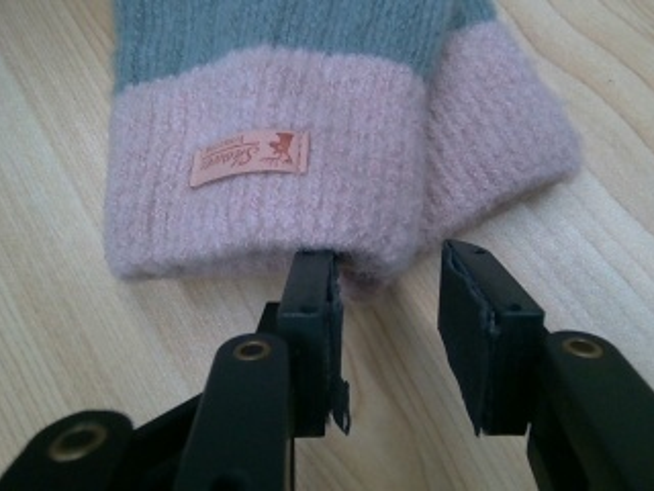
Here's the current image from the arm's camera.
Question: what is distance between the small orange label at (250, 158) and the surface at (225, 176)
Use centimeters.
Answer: 0.8 cm

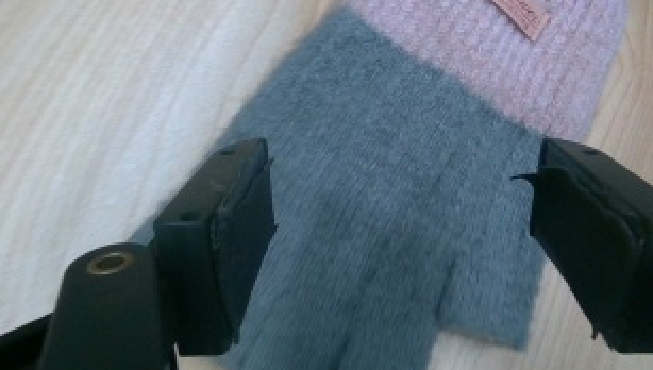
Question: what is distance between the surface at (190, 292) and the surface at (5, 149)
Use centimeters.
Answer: 11.3 cm

